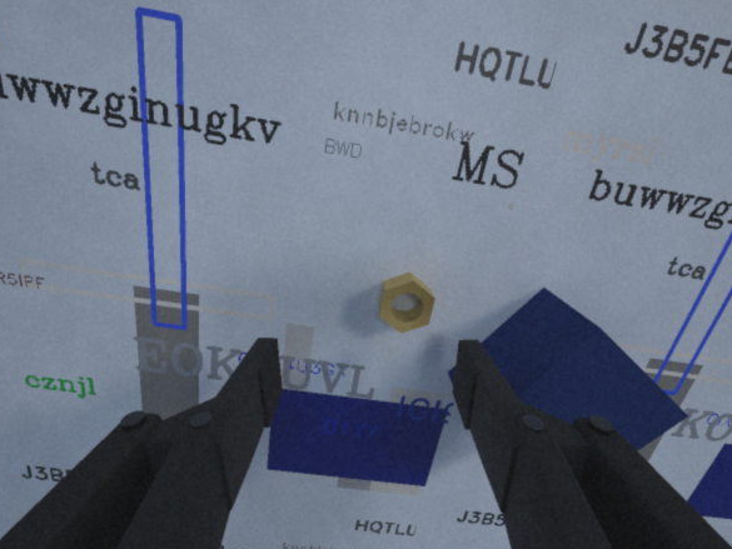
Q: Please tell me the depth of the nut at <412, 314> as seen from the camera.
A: 5.2in.
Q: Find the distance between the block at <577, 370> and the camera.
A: 4.2in.
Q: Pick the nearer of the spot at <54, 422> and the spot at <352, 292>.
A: The spot at <352, 292>.
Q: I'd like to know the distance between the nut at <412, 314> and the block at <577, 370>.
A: 2.3in.
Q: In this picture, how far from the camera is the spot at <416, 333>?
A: 5.5in.
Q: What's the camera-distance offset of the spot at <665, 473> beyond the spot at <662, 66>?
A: 2.4in.
